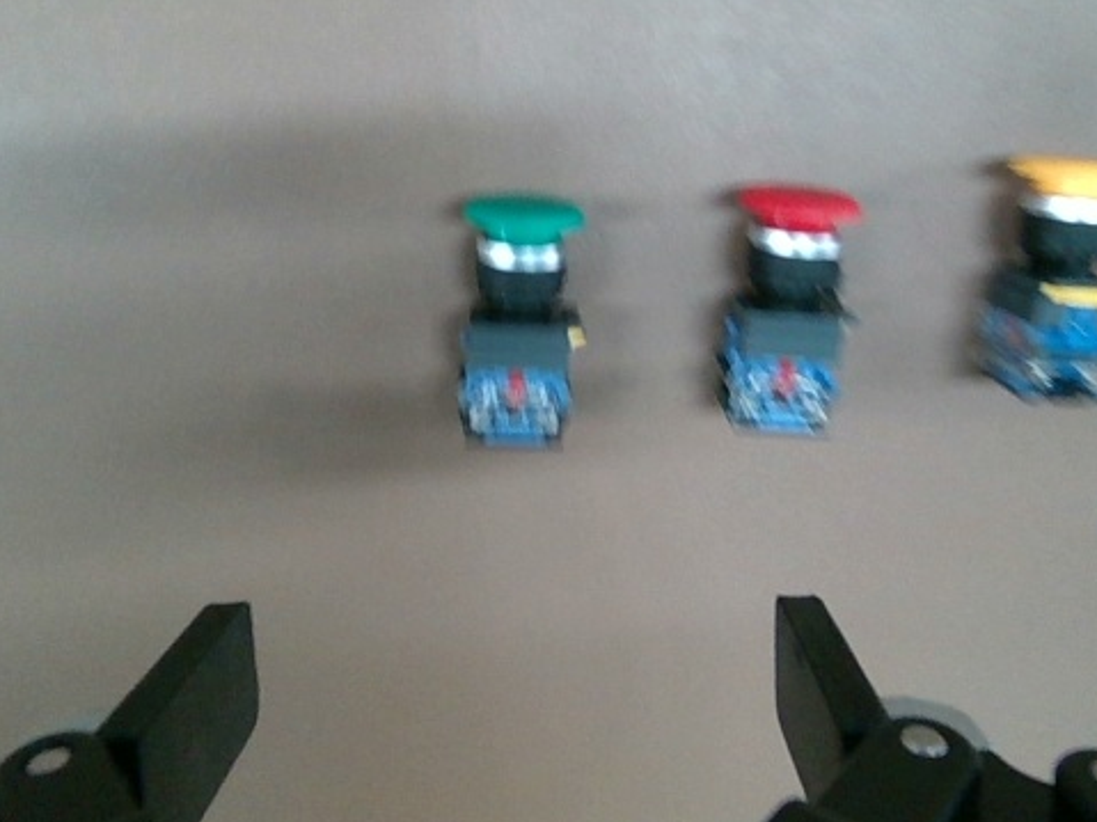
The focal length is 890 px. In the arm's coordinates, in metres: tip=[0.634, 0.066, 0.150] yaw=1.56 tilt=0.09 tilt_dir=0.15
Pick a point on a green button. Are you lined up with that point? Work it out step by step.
Green button: at (518, 319)
Where the gripper would land: (530, 403)
Offset right in the picture: about -0.003 m
Offset up in the picture: about 0.026 m
Picture right, in the arm's axes = (cos(yaw), sin(yaw)) = (cos(1.56), sin(1.56)) = (0.011, 1.000)
Picture up, in the arm's axes = (-sin(yaw), cos(yaw)) = (-1.000, 0.011)
Move = offset right * picture right + offset up * picture up = -0.003 * (0.011, 1.000) + 0.026 * (-1.000, 0.011) = (-0.026, -0.003) m
New position = tip + move = (0.634, 0.066) + (-0.026, -0.003) = (0.608, 0.063) m
Length of the move = sqrt((-0.026)^2 + (-0.003)^2) = 0.026 m
Lined up (within 0.02 m)? 0.026 >= 0.02, so no
